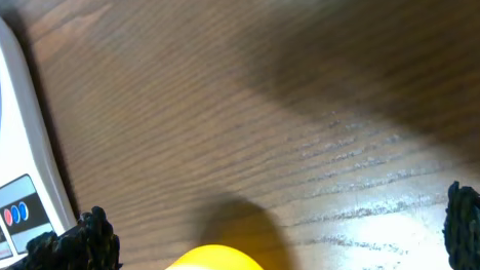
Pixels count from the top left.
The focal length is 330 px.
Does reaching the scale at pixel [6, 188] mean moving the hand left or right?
left

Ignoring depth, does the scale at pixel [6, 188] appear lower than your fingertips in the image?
no

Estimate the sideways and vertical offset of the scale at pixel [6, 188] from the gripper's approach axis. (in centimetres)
20.1 centimetres left, 8.5 centimetres down

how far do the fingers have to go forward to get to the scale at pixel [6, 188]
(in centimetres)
13.2 centimetres

